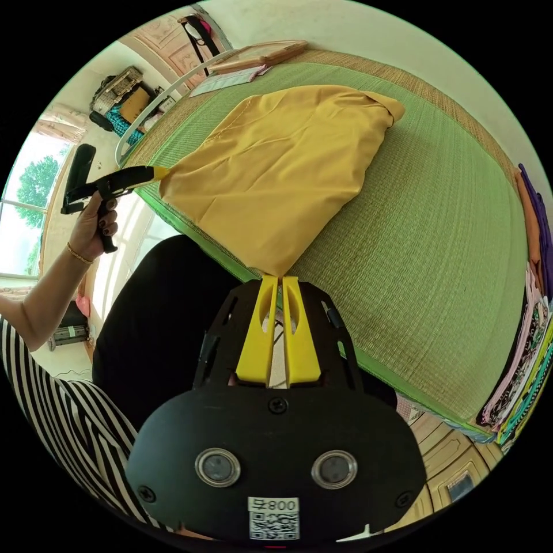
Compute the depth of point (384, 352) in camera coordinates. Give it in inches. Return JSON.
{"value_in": 6.4}
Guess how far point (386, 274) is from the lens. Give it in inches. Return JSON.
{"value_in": 6.4}
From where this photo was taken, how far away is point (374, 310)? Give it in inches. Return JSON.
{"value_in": 6.5}
